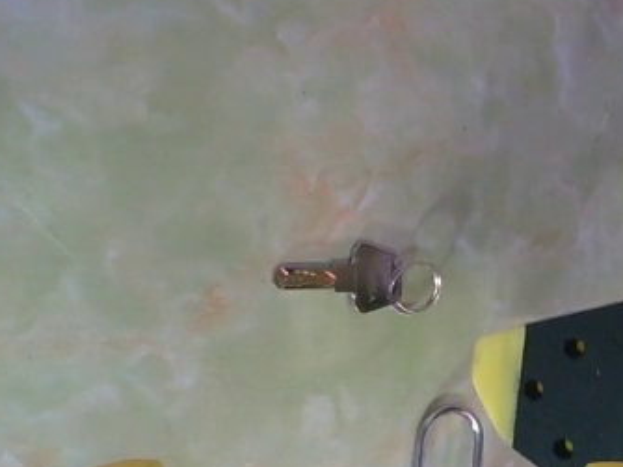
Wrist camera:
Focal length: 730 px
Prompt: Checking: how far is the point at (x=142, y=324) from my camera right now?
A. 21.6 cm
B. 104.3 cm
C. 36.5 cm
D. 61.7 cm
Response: A

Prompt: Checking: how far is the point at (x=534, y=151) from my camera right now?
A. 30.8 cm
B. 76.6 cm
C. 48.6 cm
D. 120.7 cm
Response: A

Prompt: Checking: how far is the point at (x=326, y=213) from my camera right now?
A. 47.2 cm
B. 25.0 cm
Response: B

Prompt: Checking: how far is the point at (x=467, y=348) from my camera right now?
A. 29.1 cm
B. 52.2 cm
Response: A

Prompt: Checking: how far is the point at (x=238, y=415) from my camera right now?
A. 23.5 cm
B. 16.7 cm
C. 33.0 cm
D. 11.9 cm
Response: A

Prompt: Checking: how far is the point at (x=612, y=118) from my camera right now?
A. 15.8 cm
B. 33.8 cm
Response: B

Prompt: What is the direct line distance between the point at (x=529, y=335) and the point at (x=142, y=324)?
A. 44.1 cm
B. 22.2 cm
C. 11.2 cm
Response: C

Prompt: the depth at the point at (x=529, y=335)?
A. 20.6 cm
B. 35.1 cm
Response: A

